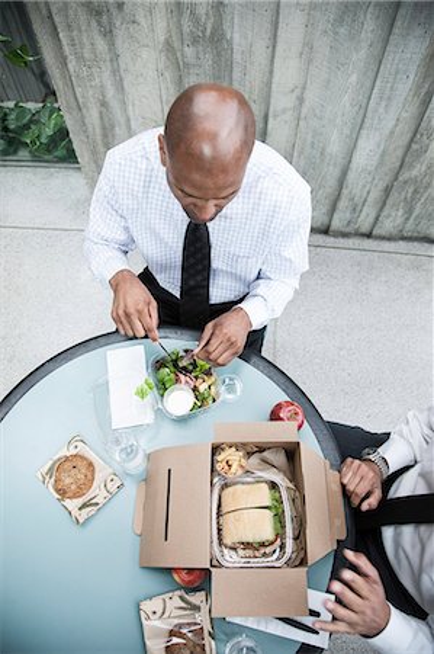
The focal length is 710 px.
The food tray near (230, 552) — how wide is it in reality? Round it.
0.2 m
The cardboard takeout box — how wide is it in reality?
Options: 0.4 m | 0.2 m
0.4 m
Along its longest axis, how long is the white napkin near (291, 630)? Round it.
0.2 m
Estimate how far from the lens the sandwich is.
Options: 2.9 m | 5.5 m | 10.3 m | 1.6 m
1.6 m
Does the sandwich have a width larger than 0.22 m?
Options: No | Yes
No
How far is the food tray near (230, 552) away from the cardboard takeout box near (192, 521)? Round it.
0.1 m
